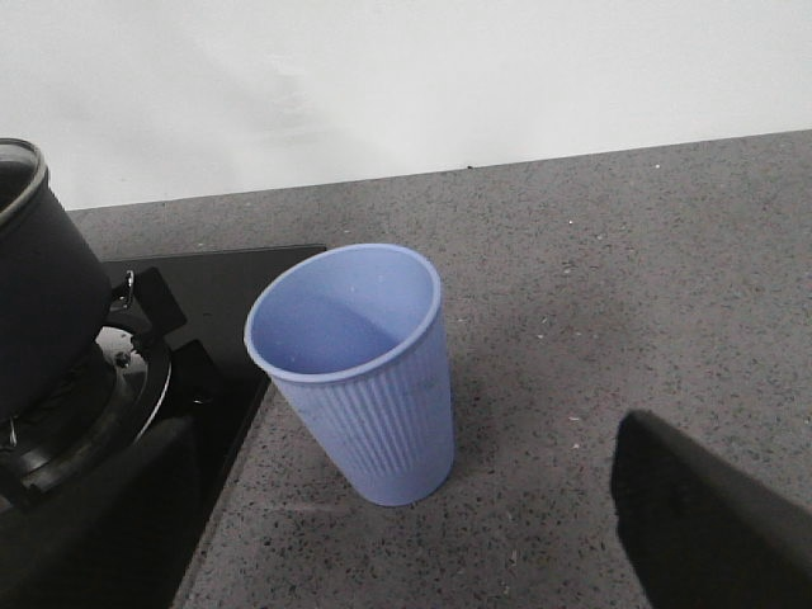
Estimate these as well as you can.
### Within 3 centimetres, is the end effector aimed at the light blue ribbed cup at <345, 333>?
No.

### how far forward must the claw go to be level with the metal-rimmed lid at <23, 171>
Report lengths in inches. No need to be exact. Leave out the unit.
10

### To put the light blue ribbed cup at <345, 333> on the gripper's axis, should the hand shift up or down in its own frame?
down

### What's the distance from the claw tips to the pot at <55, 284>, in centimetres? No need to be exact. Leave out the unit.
27

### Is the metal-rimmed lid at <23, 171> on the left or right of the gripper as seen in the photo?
left

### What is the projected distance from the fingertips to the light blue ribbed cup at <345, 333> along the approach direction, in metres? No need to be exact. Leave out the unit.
0.17

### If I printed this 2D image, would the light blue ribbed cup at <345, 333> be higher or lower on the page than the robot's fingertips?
Higher.

